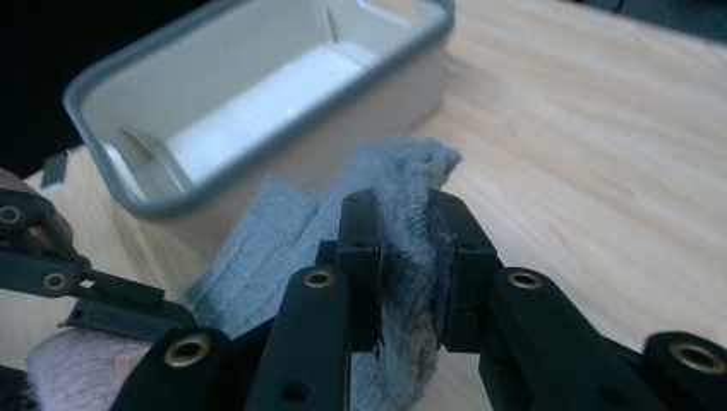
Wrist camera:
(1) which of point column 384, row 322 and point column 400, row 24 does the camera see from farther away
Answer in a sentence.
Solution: That would be point column 400, row 24.
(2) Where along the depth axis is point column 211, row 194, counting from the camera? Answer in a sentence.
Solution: The camera is 0.210 m from point column 211, row 194.
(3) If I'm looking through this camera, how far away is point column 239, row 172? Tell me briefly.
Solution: Approximately 0.213 m.
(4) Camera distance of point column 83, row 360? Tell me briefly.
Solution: Somewhere near 0.098 m.
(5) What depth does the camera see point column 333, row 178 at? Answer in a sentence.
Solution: It's 0.288 m away.
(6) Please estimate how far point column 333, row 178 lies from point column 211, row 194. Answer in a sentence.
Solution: They're about 0.101 m apart.
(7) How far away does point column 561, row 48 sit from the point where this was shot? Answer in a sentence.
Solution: The camera is 0.354 m from point column 561, row 48.
